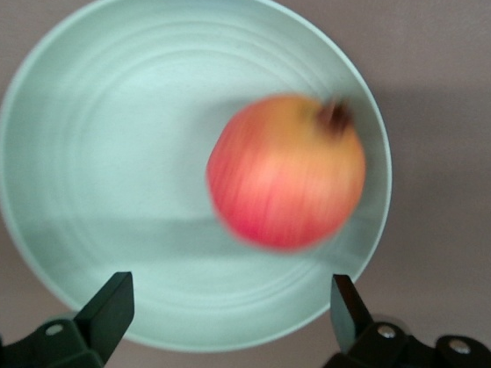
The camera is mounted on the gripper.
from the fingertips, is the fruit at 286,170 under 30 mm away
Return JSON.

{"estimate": false}

